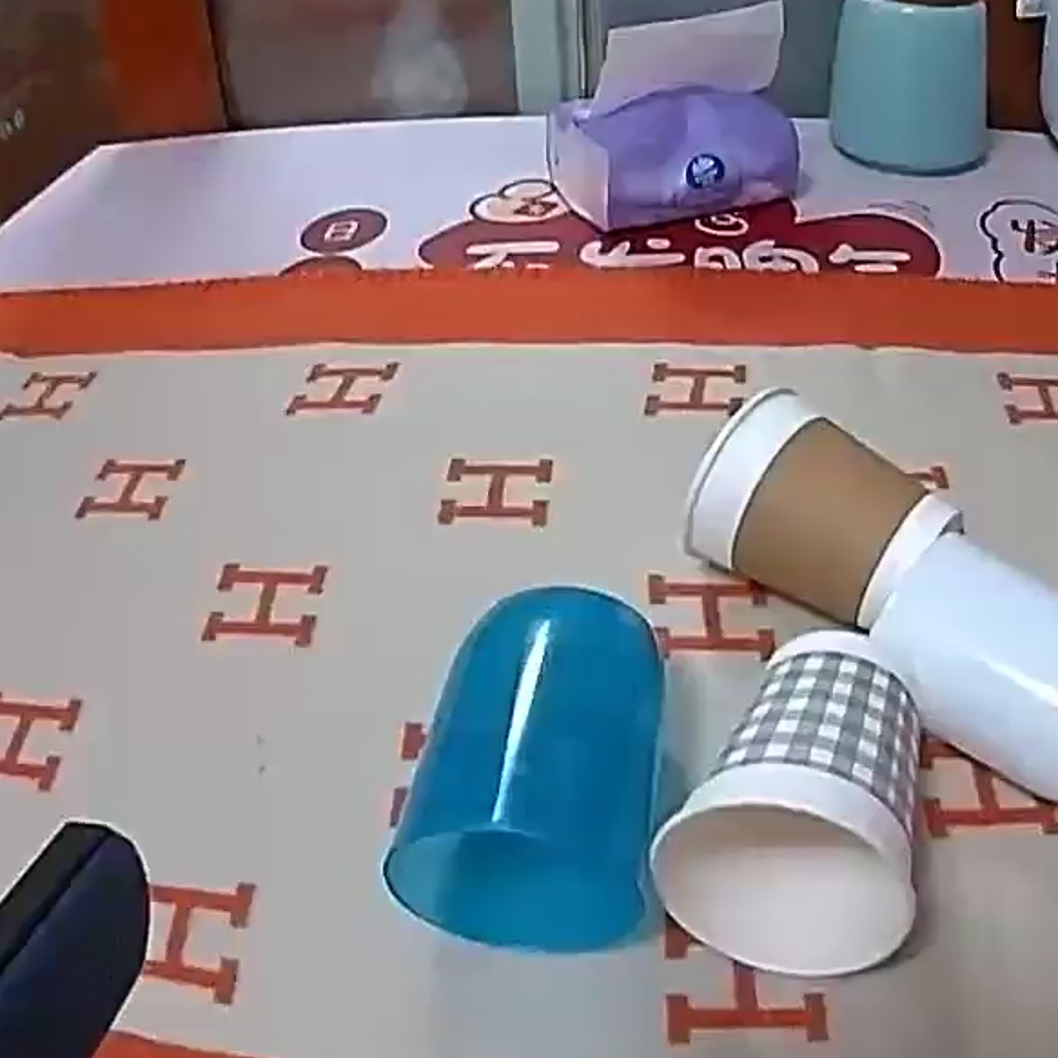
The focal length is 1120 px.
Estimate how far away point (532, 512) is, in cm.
45.8
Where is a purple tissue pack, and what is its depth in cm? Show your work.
Position in the image: (674, 155)
Endpoints: (550, 172), (798, 136)
Size in pixels = sqrt((798 - 550)**2 + (172 - 136)**2) = 251 px
Real size ~ 15.6 cm
Distance from the camera = focal length * real size / size in pixels = 1120 * 15.6 / 251 = 69.6 cm
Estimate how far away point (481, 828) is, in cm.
27.6
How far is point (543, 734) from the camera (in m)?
0.30
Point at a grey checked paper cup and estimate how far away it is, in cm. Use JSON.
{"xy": [784, 859], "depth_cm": 27.1}
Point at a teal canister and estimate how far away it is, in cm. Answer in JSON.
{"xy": [904, 89], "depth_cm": 68.1}
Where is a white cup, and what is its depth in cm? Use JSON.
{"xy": [1026, 679], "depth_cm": 32.3}
